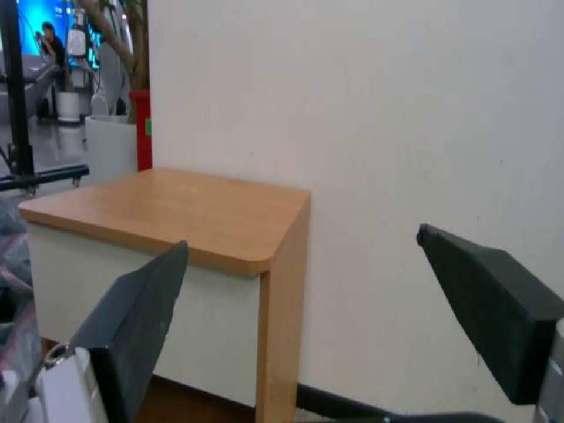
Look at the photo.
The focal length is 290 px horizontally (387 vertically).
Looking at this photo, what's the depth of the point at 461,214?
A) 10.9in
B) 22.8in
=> B
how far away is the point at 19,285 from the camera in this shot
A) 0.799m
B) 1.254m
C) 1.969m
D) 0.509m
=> A
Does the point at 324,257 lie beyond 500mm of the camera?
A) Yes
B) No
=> A
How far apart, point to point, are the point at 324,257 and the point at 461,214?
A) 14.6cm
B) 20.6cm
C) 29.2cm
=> C
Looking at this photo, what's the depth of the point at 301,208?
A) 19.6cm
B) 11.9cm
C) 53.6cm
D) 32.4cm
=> C
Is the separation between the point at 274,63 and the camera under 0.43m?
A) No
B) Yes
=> A
